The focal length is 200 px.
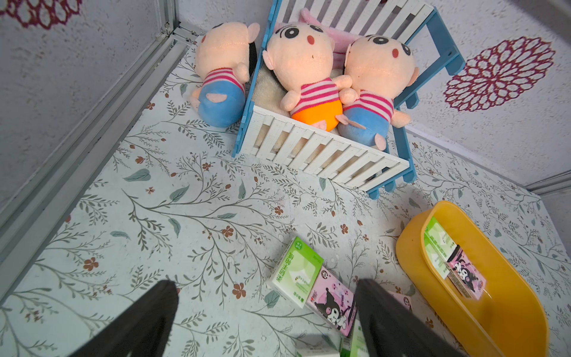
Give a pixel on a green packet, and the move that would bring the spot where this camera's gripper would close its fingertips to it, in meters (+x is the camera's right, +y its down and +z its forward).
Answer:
(295, 267), offset (0.031, 0.063, 0.172)

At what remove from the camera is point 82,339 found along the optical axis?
20.6 centimetres

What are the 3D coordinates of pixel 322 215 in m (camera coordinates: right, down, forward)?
(0.089, 0.063, 0.350)

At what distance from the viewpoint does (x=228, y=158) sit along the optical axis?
13.41 inches

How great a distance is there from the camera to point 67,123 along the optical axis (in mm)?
310

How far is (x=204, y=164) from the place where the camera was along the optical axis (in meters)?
0.324

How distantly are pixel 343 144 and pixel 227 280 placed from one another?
0.812ft

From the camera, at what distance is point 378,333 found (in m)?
0.081

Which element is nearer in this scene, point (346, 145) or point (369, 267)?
point (346, 145)

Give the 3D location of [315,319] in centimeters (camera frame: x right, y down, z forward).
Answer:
(6.2, 18.7, 28.0)

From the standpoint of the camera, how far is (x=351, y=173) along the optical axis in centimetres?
36.2

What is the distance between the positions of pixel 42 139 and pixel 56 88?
0.231 feet

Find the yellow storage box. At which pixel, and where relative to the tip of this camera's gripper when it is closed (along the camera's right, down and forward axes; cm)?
(410, 247), offset (23.5, 6.1, 24.3)

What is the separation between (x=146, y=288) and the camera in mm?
239

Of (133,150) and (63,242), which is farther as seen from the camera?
(133,150)

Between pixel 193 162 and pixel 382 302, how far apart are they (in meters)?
0.302

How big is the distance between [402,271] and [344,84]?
320mm

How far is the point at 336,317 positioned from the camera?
0.897 ft

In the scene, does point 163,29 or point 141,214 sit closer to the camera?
point 141,214
